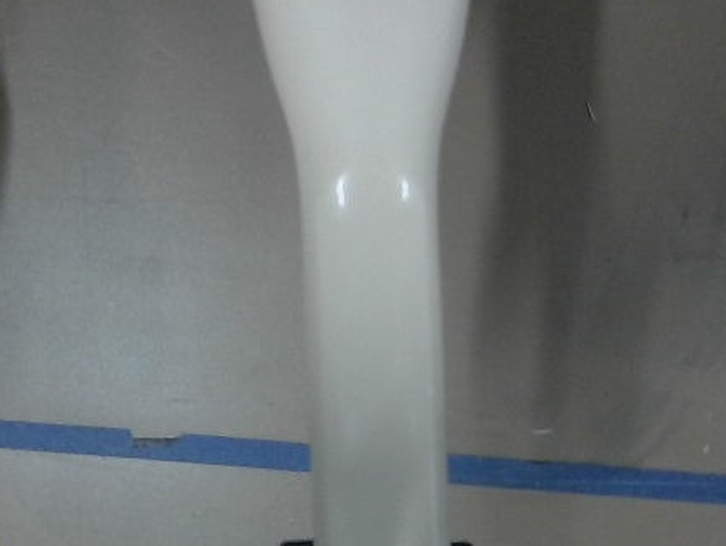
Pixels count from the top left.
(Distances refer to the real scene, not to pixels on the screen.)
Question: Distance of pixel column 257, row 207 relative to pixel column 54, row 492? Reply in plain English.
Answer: Looks like 11.6 cm.

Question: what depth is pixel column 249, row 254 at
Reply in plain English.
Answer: Looks like 22.0 cm.

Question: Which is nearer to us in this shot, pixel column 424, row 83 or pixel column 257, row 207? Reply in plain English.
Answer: Pixel column 424, row 83 is closest.

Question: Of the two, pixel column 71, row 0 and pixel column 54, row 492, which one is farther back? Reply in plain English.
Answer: I'd go with pixel column 54, row 492.

